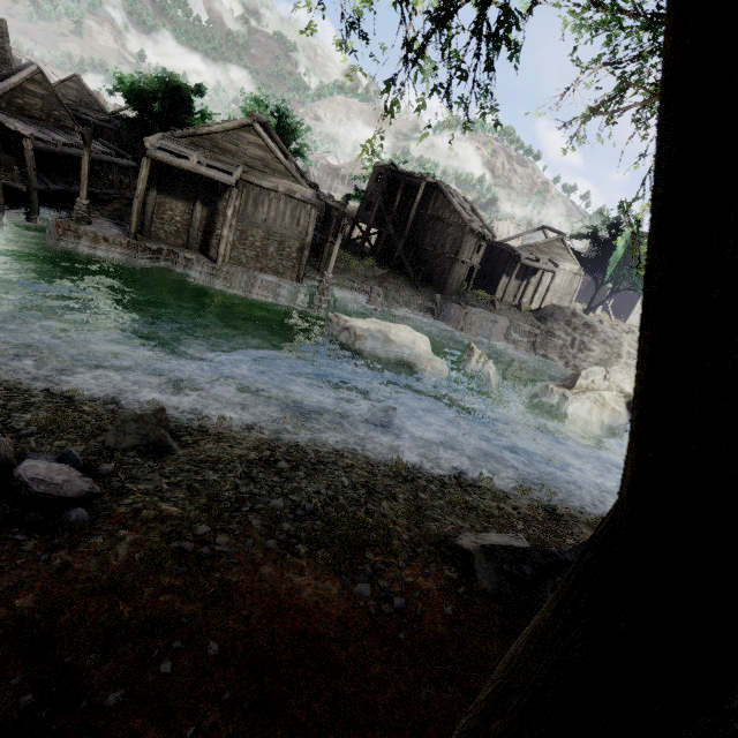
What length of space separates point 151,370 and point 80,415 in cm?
384

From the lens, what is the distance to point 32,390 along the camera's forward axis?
7.66 m

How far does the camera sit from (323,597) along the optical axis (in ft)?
13.8

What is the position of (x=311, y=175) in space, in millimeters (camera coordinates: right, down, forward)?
(-7995, -27055, 51688)

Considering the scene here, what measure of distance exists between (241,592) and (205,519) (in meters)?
1.28

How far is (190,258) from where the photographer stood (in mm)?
22156

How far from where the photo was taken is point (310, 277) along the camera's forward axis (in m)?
29.8

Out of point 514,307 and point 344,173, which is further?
point 344,173

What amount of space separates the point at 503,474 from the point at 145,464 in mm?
8649

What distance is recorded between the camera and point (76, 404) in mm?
7559

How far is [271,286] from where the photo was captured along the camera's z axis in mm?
23125

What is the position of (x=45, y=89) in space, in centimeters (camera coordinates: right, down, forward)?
(-2091, -1808, 2386)

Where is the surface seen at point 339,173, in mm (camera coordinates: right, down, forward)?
(-5723, -38038, 71812)

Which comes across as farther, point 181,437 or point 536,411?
point 536,411

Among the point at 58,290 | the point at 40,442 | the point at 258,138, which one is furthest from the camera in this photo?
the point at 258,138

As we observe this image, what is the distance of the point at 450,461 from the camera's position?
33.2 feet

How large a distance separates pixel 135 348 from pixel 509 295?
126 feet

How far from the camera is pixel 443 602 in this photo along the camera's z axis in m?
4.63

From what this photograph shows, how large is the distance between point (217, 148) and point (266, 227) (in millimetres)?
5069

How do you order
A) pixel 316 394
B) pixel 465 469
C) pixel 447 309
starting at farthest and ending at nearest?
pixel 447 309 → pixel 316 394 → pixel 465 469

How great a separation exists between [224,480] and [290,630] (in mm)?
3079

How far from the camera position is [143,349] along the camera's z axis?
12148 mm

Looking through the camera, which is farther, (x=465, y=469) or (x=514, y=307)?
(x=514, y=307)
